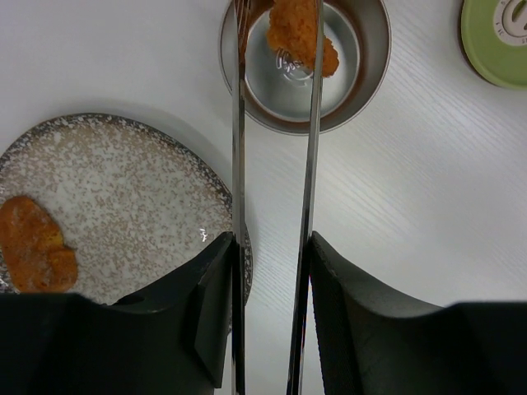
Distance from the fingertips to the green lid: 25 centimeters.
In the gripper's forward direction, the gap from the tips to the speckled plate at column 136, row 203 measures 11 centimeters.
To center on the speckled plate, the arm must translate left.
